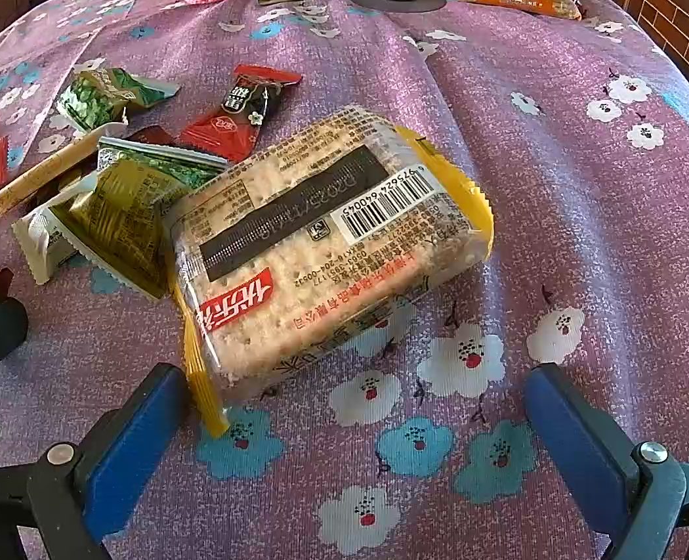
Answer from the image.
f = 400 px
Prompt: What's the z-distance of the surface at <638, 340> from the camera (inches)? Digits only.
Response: 4.3

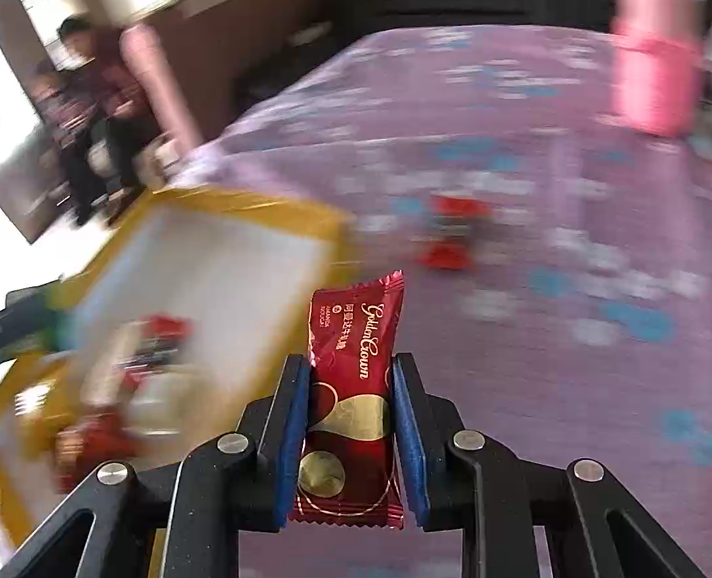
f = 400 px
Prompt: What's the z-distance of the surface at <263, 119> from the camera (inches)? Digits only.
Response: 17.4

